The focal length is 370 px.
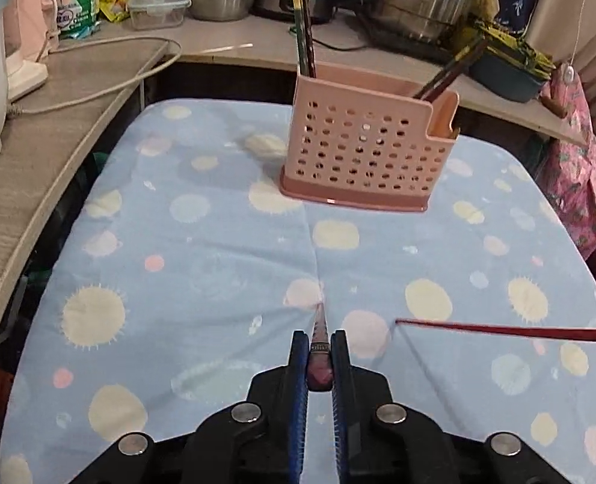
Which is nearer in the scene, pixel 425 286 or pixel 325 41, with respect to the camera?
pixel 425 286

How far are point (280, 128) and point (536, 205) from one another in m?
0.427

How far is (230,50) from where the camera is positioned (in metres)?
0.650

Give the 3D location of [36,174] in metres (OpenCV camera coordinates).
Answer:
(-0.264, -0.068, 0.301)

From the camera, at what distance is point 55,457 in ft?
0.648

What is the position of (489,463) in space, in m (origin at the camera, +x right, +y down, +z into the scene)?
(0.037, 0.043, 0.055)

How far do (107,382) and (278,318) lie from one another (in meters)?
0.157

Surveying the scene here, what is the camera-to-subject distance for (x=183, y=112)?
532mm

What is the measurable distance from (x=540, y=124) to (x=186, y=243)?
86.6cm

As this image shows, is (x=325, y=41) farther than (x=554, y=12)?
No

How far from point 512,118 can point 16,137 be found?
36.85 inches

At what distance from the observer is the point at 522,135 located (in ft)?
2.883

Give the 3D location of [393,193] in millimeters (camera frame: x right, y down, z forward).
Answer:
(111, -58, 423)

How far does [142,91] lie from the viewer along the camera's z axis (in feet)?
2.127

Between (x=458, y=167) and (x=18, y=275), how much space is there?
1.937 feet

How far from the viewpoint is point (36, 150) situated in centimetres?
32.5

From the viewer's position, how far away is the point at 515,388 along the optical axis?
291 millimetres

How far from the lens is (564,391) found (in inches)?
11.38

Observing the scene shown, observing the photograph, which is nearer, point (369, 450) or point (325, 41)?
point (369, 450)

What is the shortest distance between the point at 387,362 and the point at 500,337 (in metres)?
0.134

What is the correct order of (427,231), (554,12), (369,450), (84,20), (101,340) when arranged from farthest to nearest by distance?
(554,12) → (84,20) → (427,231) → (101,340) → (369,450)

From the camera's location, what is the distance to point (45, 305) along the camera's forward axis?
280 millimetres

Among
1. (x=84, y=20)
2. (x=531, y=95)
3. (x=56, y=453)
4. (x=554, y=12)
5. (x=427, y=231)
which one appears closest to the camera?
(x=56, y=453)
